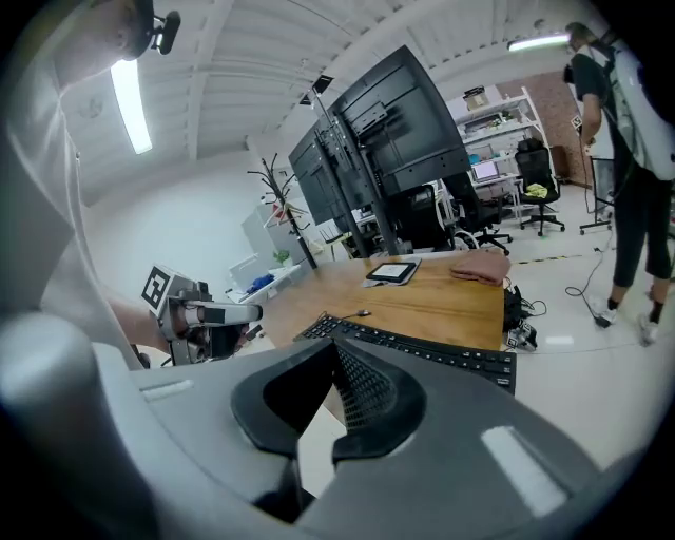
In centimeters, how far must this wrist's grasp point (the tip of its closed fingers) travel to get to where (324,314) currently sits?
40.8

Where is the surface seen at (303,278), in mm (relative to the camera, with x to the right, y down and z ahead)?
(-221, 88, 992)

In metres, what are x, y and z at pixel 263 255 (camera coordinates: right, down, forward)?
(-0.969, -0.122, 1.941)

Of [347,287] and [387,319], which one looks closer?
[387,319]

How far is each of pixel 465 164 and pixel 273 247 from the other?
1.773m

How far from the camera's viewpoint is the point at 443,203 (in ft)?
7.841

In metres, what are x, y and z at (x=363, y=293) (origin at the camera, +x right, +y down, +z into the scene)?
(0.084, 0.095, 0.517)

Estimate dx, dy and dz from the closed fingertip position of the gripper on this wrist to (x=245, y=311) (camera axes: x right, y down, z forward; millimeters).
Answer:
(-131, 16, 105)

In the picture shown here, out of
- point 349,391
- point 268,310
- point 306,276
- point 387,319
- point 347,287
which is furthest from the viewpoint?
point 306,276

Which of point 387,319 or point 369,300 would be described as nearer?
point 387,319

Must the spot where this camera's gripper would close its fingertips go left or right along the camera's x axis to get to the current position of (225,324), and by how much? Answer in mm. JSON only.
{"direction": "left", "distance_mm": 156}

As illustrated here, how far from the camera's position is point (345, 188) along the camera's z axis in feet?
3.072

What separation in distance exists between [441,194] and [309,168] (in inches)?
90.42

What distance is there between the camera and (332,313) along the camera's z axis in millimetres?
486

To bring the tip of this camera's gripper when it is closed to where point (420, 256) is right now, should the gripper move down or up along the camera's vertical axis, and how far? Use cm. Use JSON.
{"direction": "up", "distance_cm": 8.6}

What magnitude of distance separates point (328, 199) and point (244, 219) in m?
1.610

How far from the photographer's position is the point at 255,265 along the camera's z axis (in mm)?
1274

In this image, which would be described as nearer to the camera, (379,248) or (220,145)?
(220,145)

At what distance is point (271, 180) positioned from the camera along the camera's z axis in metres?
1.190

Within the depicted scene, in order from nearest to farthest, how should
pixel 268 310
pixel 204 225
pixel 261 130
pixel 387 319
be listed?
pixel 387 319 → pixel 268 310 → pixel 204 225 → pixel 261 130

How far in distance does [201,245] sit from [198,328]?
216.0 cm

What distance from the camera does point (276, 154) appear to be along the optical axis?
1.077 m

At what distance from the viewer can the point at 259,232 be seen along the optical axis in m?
1.771

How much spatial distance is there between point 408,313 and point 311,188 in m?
1.177

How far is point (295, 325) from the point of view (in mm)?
505

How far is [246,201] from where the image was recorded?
2080mm

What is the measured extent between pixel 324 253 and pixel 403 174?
78.53 inches
